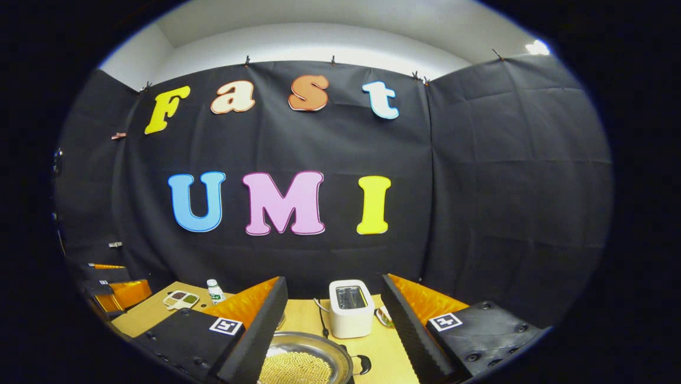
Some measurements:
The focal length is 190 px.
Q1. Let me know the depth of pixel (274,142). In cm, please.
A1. 84.4 cm

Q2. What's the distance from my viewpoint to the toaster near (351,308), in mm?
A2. 451 mm

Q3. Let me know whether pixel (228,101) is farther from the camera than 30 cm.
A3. yes

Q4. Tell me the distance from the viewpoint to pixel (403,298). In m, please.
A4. 0.096 m

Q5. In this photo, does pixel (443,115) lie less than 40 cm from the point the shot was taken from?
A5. no

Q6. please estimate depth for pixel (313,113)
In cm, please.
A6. 89.3 cm

